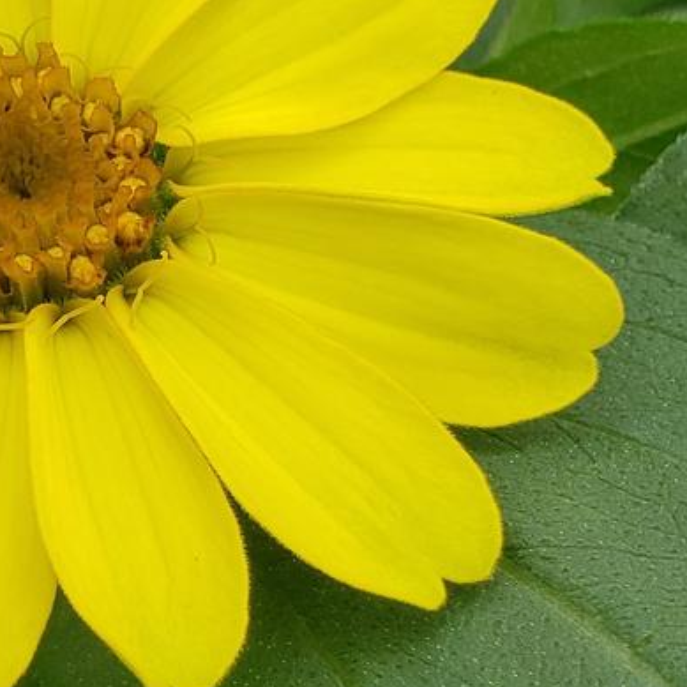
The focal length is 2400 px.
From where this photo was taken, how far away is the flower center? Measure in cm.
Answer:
12.2cm.
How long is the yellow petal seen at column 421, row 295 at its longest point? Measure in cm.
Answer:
2.1cm.
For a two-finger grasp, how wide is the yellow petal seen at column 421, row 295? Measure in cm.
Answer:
0.8cm.
